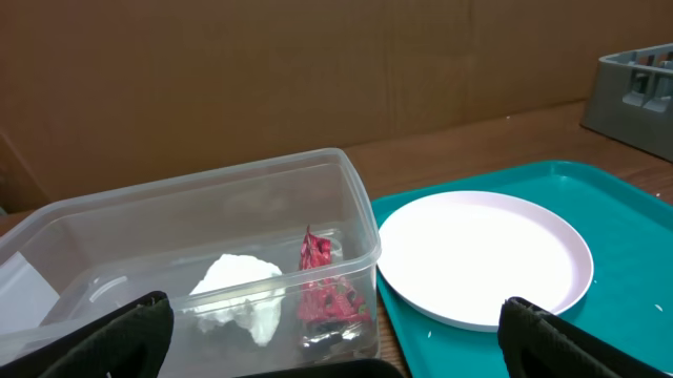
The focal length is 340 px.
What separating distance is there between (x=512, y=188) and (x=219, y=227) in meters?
0.35

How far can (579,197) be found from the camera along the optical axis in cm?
38.8

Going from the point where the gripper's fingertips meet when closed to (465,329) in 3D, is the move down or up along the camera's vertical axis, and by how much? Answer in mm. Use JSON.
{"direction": "down", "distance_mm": 73}

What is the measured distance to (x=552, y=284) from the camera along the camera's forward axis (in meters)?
0.29

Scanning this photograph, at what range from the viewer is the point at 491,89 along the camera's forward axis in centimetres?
61.4

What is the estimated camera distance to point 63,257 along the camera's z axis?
1.127 feet

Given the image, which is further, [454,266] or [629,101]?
[629,101]

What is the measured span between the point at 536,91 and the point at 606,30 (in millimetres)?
147

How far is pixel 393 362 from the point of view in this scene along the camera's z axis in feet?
0.83

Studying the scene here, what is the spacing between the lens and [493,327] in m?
0.25

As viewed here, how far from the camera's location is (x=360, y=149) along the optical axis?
60.4 centimetres

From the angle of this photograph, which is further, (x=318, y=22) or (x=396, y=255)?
(x=318, y=22)

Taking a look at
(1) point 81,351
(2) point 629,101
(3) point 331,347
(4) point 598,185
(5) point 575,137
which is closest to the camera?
(1) point 81,351

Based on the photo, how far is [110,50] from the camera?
50.4 centimetres

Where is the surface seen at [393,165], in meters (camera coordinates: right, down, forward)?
(0.088, -0.039, 0.533)

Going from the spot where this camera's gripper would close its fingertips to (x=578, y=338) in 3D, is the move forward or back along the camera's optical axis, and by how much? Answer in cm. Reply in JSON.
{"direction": "back", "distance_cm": 2.7}

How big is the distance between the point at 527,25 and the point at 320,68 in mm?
357

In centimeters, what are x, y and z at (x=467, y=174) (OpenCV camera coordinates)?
(18.1, -2.2, 47.6)

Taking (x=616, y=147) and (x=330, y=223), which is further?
(x=616, y=147)

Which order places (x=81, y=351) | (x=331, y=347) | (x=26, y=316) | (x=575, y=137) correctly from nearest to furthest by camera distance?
(x=81, y=351), (x=331, y=347), (x=26, y=316), (x=575, y=137)

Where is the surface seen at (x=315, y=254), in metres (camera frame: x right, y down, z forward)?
(-0.021, 0.065, 0.343)

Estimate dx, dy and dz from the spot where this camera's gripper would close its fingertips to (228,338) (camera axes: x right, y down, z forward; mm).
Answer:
(-71, 64, 129)

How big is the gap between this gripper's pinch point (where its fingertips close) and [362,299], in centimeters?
13.4

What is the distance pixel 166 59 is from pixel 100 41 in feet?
0.30

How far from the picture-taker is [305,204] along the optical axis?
376 mm

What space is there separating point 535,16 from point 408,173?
355 mm

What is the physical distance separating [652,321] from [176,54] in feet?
2.05
